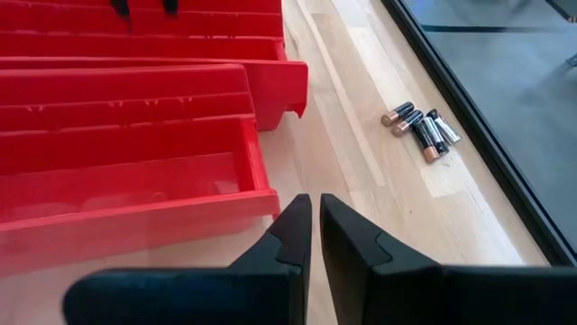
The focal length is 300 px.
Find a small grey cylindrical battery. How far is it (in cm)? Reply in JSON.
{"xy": [452, 136], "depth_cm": 35.2}
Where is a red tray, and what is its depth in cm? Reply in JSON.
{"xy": [132, 174], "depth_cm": 25.5}
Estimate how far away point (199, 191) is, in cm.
26.0
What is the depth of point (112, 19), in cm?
25.5
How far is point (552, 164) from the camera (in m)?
1.70
